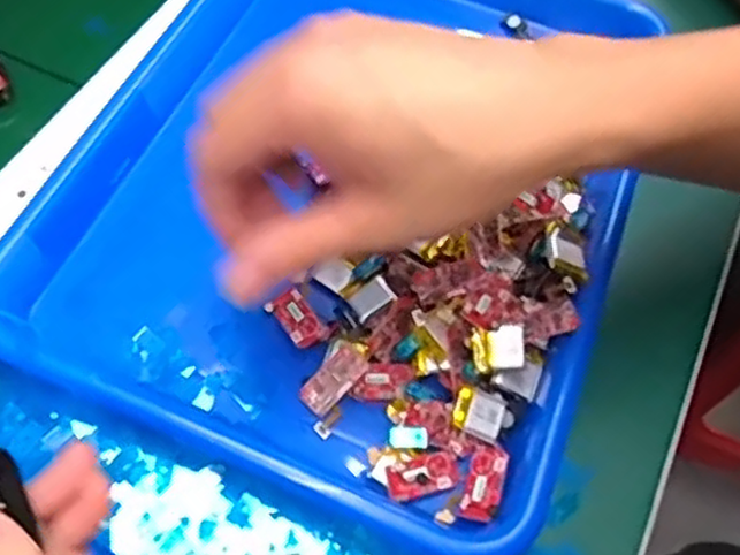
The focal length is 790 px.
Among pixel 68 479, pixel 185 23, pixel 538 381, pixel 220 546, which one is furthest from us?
pixel 185 23

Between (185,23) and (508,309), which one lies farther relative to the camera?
(185,23)

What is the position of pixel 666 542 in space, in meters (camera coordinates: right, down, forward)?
(0.401, 0.359, 1.121)

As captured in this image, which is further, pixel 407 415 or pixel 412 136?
pixel 407 415

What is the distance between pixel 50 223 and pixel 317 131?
0.172m

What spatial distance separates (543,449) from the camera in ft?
1.072

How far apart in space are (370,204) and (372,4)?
0.936 ft

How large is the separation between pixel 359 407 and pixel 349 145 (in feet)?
0.458

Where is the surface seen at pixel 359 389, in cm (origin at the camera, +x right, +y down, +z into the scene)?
(-0.5, 4.8, 34.2)

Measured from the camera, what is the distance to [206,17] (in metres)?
0.420

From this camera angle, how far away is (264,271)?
263 millimetres

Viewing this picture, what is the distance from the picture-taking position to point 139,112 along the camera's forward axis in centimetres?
38.7

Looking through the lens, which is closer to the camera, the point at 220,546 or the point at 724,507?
the point at 220,546

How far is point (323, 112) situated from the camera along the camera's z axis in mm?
235

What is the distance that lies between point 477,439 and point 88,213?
0.204m

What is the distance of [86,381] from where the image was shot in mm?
310

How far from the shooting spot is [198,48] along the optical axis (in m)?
0.419

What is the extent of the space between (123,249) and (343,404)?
5.19 inches

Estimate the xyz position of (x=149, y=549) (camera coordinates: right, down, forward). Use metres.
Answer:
(-0.084, 0.103, 0.302)

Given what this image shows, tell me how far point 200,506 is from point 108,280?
0.115 m

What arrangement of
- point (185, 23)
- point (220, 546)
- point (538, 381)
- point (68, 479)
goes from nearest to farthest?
1. point (68, 479)
2. point (220, 546)
3. point (538, 381)
4. point (185, 23)

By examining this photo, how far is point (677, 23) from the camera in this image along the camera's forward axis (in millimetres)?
525

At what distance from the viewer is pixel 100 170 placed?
37.1cm
